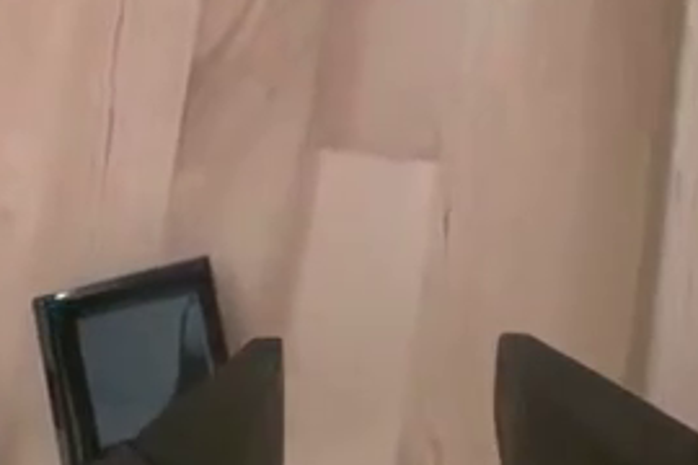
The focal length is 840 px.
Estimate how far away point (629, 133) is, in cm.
27.9
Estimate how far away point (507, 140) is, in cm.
28.4
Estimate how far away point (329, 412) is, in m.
0.277
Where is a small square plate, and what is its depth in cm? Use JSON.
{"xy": [138, 357], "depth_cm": 27.7}
